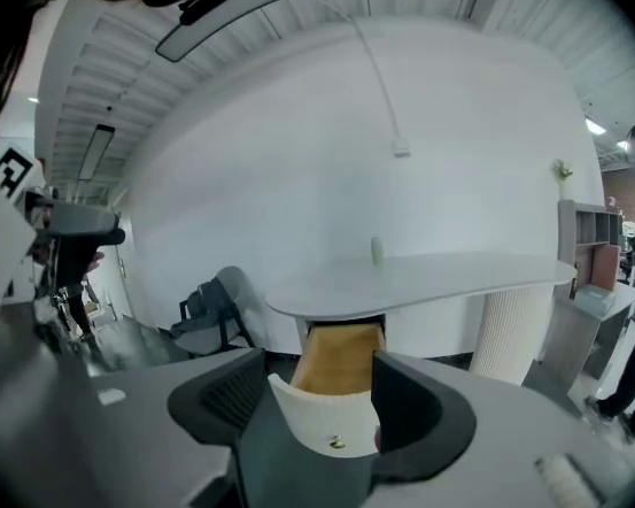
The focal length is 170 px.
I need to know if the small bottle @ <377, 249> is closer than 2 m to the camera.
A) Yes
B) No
A)
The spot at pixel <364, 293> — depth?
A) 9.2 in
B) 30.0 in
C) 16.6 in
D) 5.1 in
C)
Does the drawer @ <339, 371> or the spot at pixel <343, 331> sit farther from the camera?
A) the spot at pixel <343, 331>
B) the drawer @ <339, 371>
A)
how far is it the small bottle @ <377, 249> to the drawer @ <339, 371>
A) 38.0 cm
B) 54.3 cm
B)
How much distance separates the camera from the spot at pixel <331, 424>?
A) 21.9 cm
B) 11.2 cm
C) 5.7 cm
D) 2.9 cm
A)
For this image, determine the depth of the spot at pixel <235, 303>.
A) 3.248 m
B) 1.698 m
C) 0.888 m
C)
